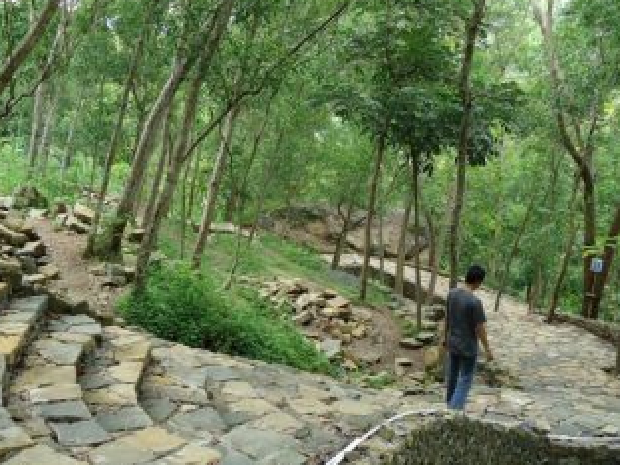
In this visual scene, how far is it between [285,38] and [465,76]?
451 centimetres

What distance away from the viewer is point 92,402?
14.7 ft

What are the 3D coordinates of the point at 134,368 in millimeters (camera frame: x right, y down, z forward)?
(-1419, 1093, 5231)

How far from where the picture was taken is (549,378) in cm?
1094

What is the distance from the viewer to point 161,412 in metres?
4.72

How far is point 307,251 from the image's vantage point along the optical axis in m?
21.8

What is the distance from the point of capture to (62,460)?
3.38 metres

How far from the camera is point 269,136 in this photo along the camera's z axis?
57.9ft

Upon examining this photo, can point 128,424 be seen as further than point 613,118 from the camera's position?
No

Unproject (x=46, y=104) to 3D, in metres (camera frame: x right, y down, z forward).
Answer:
(-8.64, -4.19, 21.02)

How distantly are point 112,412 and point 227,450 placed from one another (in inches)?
34.2

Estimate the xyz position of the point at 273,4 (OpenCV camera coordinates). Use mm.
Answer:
(-543, -3256, 9443)

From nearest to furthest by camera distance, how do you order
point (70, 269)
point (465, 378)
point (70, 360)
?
point (70, 360) < point (465, 378) < point (70, 269)

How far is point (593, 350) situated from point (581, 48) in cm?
619

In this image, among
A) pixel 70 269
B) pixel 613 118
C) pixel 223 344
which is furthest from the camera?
pixel 613 118

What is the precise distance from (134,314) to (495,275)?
17.3m

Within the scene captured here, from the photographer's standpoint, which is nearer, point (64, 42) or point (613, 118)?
point (64, 42)

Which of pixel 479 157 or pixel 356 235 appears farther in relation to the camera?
pixel 356 235

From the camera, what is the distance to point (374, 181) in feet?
43.4

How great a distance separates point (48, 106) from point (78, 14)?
8.99m

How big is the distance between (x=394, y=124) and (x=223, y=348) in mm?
4492

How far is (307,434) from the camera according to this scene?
4.59 meters

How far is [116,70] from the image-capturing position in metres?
14.4
